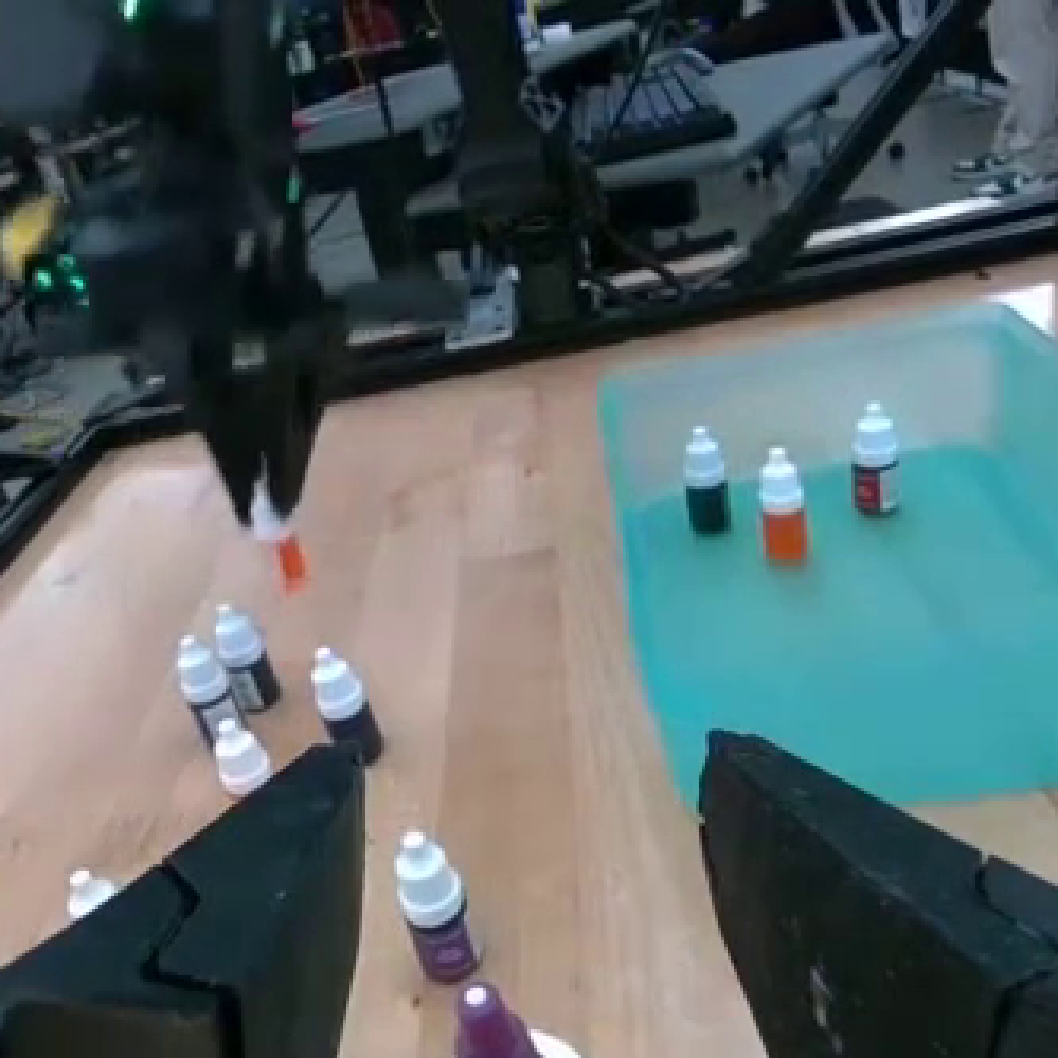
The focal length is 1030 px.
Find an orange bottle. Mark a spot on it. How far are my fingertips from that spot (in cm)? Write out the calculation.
Where the fingertips would meet: pixel (523, 762), depth ≈ 11.0 cm
Orange bottle: pixel (783, 503), depth ≈ 42.5 cm
Forward = object depth − fingertip depth = 42.5 − 11.0 = 31.5 cm
Right of the fingertips ≈ 13.7 cm
Down from the fingertips ≈ -5.2 cm
Straight-line distance = √(forward² + right² + down²) = √(31.5² + 13.7² + (-5.2)²) = 34.7 cm
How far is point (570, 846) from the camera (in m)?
0.33
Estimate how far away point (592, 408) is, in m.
0.64
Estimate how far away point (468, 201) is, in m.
0.69
